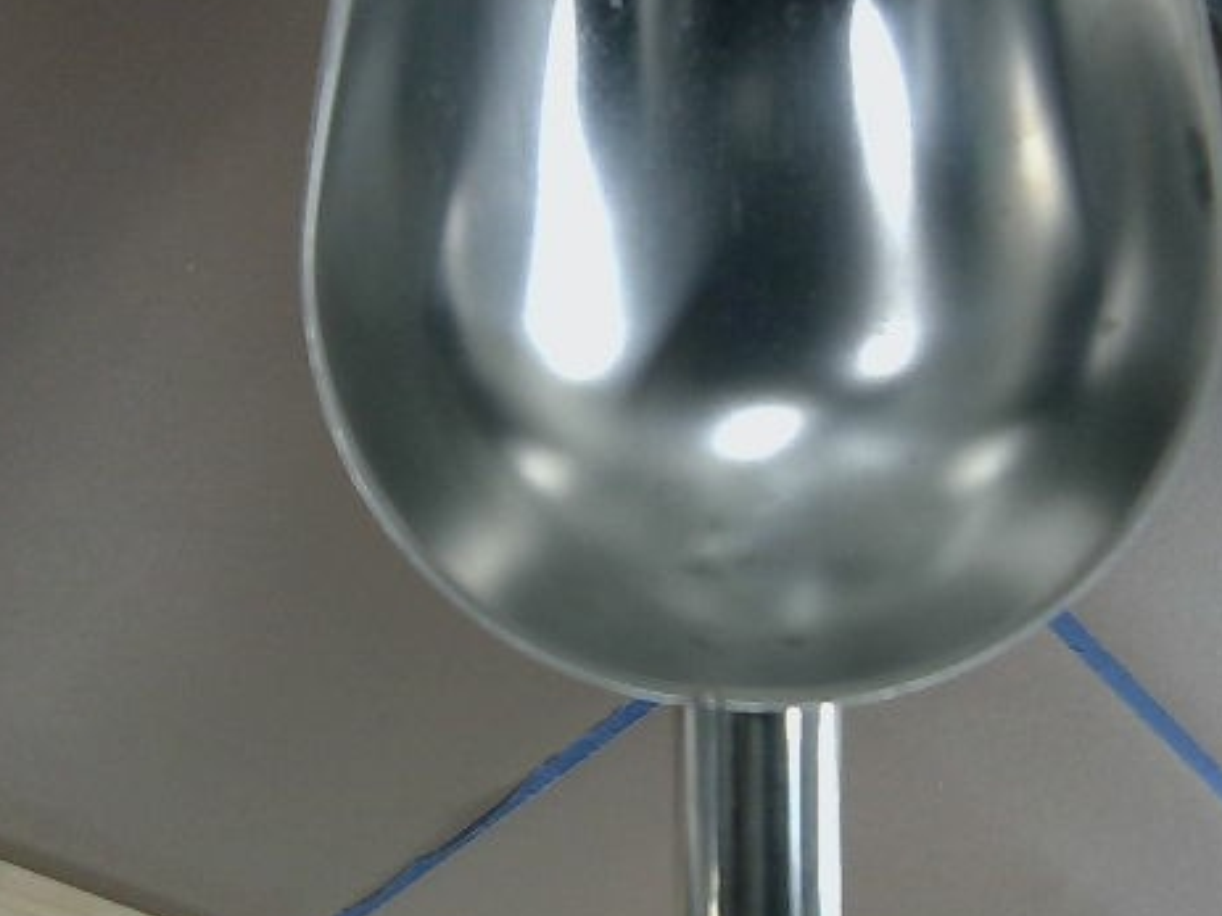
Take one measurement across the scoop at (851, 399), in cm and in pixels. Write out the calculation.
Real span ≈ 9.9 cm
Edge pixels: (323, 399), (1194, 399)
Span in pixels = 1194 - 323 = 871 px
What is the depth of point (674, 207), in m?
0.124
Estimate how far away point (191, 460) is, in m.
0.375
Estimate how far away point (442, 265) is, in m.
0.132
